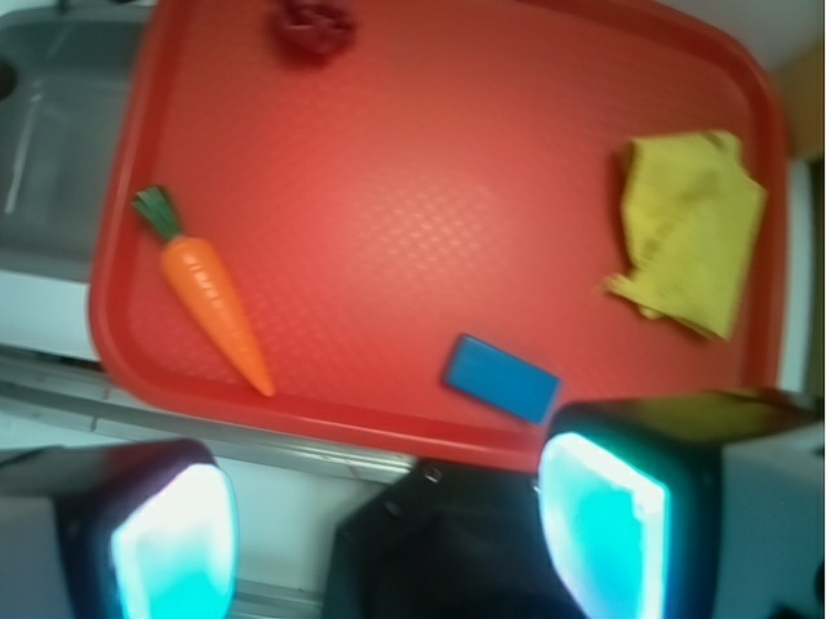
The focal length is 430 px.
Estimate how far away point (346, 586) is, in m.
0.211
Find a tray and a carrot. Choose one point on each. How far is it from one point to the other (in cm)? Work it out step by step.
Tray: pixel (405, 194), depth ≈ 24.4 cm
Carrot: pixel (194, 270), depth ≈ 21.3 cm
Offset across the image ≈ 11.8 cm
Depth offset = 24.4 − 21.3 = 3.1 cm
Distance = √(offset across the image² + depth offset²) = √(11.8² + 3.1²) = 12.2 cm
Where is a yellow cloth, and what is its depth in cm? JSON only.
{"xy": [692, 205], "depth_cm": 23.2}
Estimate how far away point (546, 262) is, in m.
0.247
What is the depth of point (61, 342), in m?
0.234
